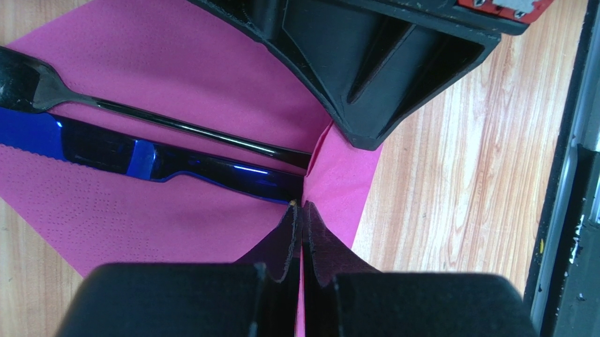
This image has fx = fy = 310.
In a 1x2 grid whose cells are indexed by increasing x, which cell contains the glossy blue-black knife at 140,158, column 1 or column 0? column 0
If only the right half of the picture were kept, would the fork at 176,125 be cropped out? yes
